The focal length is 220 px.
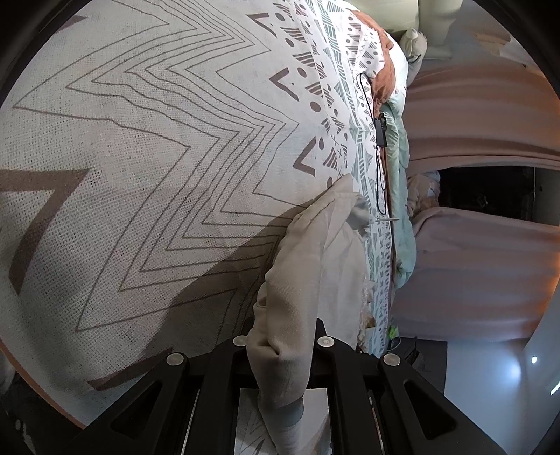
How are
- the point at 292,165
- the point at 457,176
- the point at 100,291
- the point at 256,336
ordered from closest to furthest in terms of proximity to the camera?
1. the point at 100,291
2. the point at 256,336
3. the point at 292,165
4. the point at 457,176

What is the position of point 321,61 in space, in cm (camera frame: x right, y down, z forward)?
(6.4, -28.8, 24.6)

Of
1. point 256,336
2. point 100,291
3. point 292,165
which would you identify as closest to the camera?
point 100,291

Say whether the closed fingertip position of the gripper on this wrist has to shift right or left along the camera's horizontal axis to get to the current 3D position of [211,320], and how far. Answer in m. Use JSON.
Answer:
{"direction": "left", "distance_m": 0.035}

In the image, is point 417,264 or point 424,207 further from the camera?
point 417,264

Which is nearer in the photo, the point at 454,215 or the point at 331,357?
the point at 331,357

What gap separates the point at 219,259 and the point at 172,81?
0.09 metres

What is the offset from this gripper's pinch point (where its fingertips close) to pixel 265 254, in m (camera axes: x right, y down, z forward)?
(-0.009, -0.028, 0.006)

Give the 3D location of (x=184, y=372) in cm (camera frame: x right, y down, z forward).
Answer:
(-3.4, 4.6, 6.1)

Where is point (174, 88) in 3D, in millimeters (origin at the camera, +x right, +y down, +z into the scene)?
(-49, -72, 71)

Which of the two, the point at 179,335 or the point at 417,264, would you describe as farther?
the point at 417,264

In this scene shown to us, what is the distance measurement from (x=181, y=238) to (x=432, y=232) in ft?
5.79

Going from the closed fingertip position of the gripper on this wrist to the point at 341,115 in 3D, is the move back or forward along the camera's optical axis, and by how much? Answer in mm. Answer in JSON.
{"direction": "forward", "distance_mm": 174}

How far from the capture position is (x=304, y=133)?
0.18m

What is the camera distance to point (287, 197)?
0.514ft

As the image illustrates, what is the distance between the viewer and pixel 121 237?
0.200ft

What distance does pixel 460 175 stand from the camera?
4.327 feet

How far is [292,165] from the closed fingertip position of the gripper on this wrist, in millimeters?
101

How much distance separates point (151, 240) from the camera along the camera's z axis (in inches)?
2.85

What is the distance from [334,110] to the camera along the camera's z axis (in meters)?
0.28

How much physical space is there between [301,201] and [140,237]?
5.11 inches

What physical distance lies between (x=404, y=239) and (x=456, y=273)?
739 millimetres

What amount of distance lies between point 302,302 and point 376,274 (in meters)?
0.62

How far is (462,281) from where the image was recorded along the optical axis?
51.74 inches

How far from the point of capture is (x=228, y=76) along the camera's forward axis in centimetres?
9.9

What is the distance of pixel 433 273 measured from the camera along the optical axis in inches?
57.59

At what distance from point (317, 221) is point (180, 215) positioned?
0.267 ft
